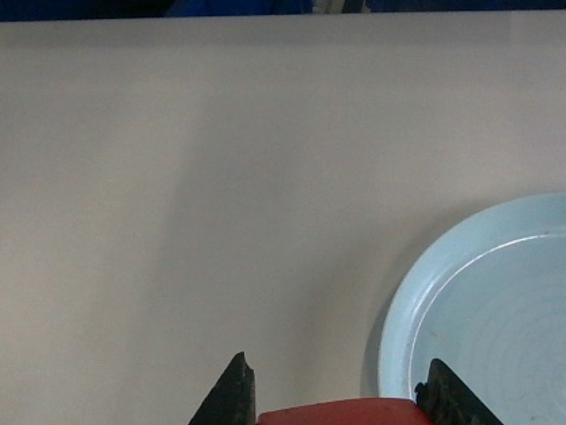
Q: Is the separation between the pale blue plate at [550, 349] and the camera under 4 in?
1) Yes
2) No
A: 2) No
Q: Estimate how far from the lens point [430, 49] is.
1) 9.9 in
2) 6.8 in
3) 14.5 in
4) 4.7 in
A: 3) 14.5 in
Q: What is the distance between the camera and point [194, 279]?
1) 11.9 in
2) 19.0 in
A: 1) 11.9 in
Q: How far away does point [416, 223] sit from the point where this was shot?
1) 5.4 in
2) 11.6 in
3) 2.5 in
A: 2) 11.6 in
Q: Tell me how far into the scene point [277, 82] sits, measured from the camera.
1) 31.2 in
2) 14.8 in
3) 7.1 in
A: 2) 14.8 in
Q: Checking: how far is point [486, 312] from my camera right now?
1) 10.1 in
2) 5.9 in
3) 3.5 in
4) 2.0 in
A: 1) 10.1 in
Q: Give me the depth of point [143, 311].
1) 41.1 in
2) 77.2 in
3) 21.8 in
4) 11.6 in
A: 4) 11.6 in
Q: Compute the depth of point [361, 212] in camera coordinates.
1) 38.0 in
2) 21.4 in
3) 12.0 in
A: 3) 12.0 in
